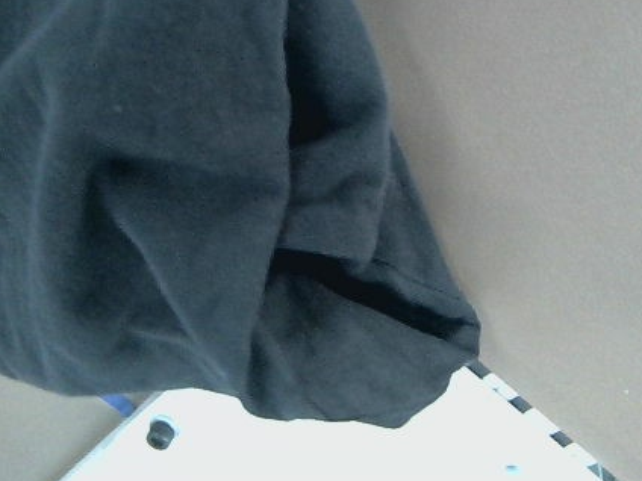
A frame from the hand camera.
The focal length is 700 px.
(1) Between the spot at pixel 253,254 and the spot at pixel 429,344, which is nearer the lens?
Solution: the spot at pixel 253,254
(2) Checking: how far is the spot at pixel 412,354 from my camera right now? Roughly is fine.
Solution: approx. 229 mm
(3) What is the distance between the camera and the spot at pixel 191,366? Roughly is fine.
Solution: approx. 228 mm
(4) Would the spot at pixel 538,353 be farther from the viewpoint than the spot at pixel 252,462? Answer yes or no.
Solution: no
